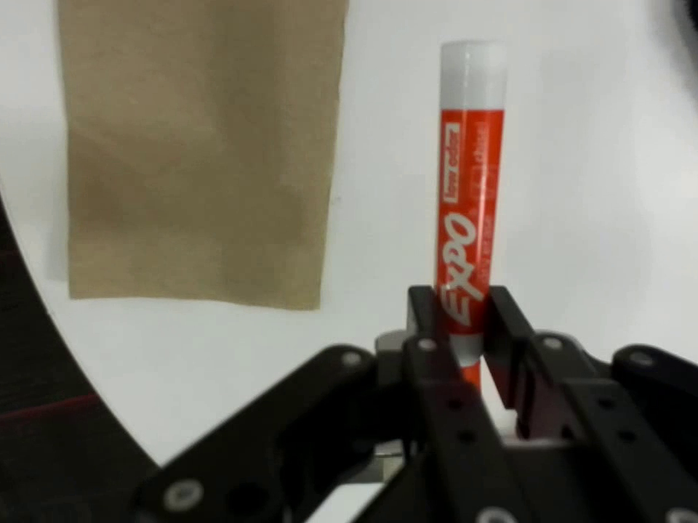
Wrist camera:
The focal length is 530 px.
[request] Length of the straight line joining the tan sheet at column 203, row 160 and the surface at column 198, row 383?
[reply] 10.8 cm
[request] Estimate the true distance between the surface at column 470, row 335 and the surface at column 551, row 305.
[reply] 10.9 cm
[request] If I drew a straight line from the surface at column 99, row 250 to the surface at column 112, row 242, how long would it be?
[reply] 0.6 cm
[request] Between the surface at column 198, row 383 and the tan sheet at column 203, row 160, which is nearer the lens?
[reply] the tan sheet at column 203, row 160
[request] For this image, determine the depth of the surface at column 112, row 242.
[reply] 22.9 cm
